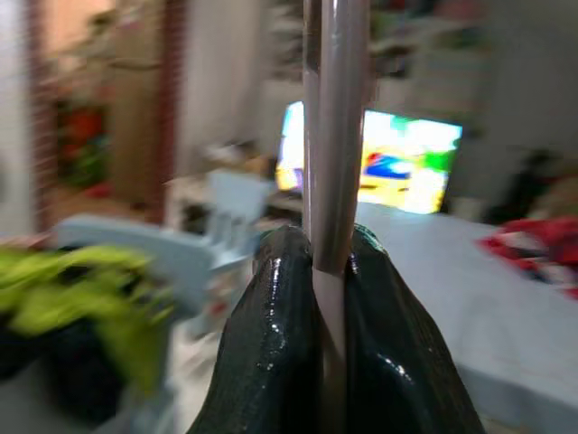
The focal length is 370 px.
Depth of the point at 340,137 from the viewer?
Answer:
~2.5 in
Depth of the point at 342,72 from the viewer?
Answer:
~2.4 in
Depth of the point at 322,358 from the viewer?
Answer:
~2.5 in
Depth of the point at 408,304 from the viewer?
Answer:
~2.5 in
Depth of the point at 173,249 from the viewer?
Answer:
~33.5 in
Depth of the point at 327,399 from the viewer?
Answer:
~2.5 in
